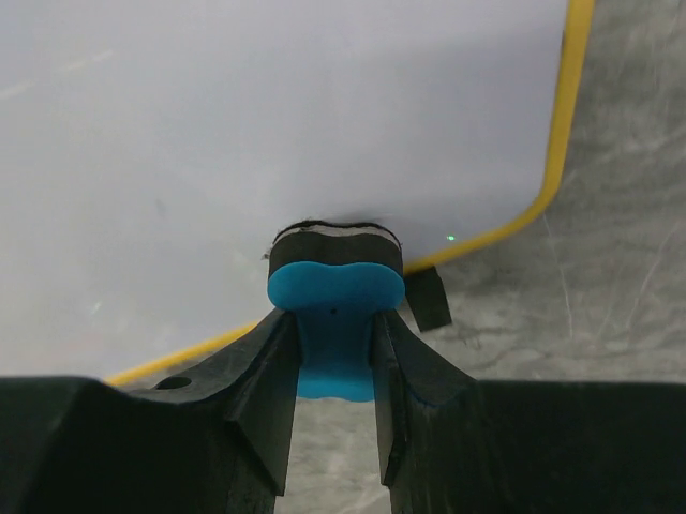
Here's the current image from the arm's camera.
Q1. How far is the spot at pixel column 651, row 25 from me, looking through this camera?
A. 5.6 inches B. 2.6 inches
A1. A.

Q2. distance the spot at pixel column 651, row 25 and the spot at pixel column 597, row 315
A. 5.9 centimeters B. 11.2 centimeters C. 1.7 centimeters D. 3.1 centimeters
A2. B.

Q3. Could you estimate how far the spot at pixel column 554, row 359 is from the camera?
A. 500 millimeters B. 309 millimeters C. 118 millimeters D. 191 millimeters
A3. D.

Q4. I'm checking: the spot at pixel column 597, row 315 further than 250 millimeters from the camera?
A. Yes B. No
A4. B.

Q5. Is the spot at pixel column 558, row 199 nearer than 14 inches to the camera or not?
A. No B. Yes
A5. B.

